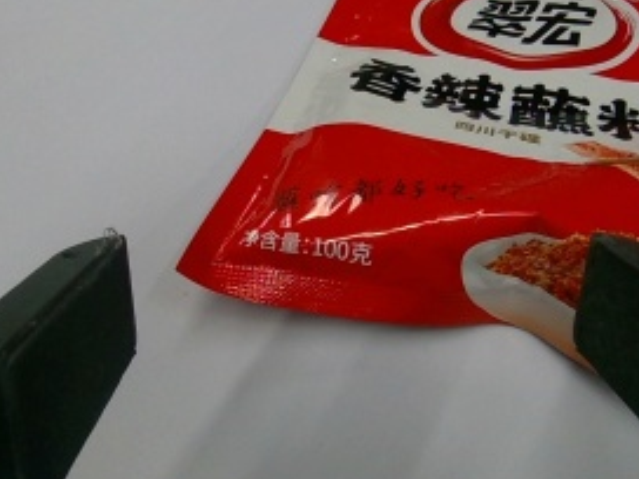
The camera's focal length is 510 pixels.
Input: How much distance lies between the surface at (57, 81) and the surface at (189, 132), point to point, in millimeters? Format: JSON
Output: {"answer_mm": 71}
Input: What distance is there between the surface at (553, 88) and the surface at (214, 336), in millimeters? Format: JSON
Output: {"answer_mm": 142}
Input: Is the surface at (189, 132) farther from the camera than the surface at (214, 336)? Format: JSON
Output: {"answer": true}
